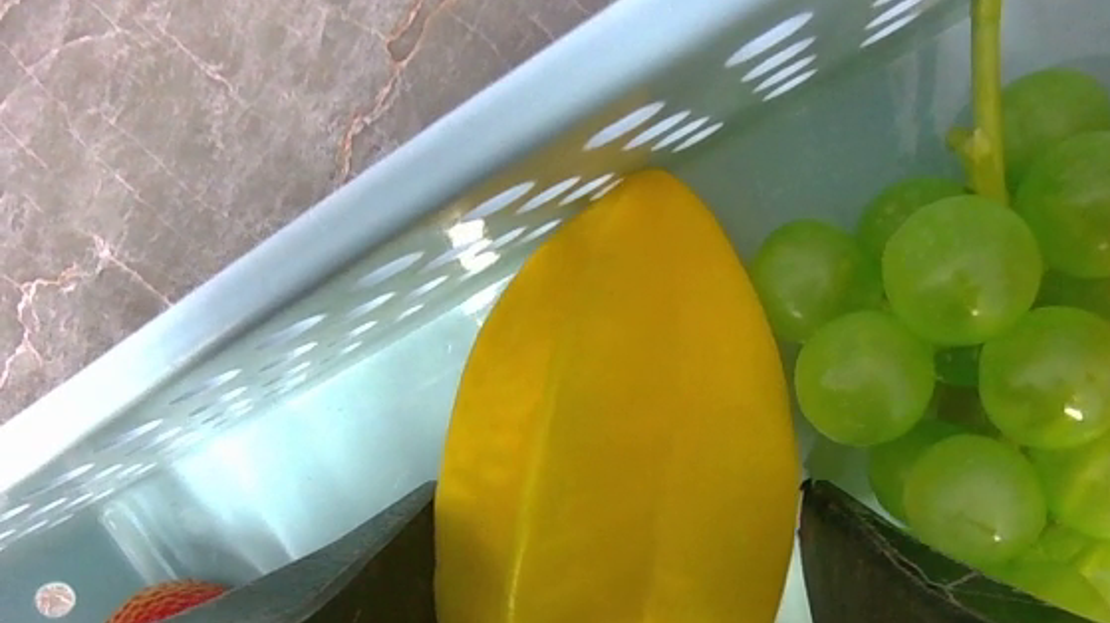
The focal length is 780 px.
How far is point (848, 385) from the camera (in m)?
0.107
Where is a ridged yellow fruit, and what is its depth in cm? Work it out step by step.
Pixel: (614, 461)
Opposite edges: (443, 462), (797, 462)
Span in pixels = 797 - 443 = 354 px
Actual span ≈ 5.3 cm
Distance from the camera = focal length · actual span / span in pixels = 780 · 5.3 / 354 = 11.7 cm
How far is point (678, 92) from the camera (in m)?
0.070
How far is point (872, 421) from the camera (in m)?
0.107
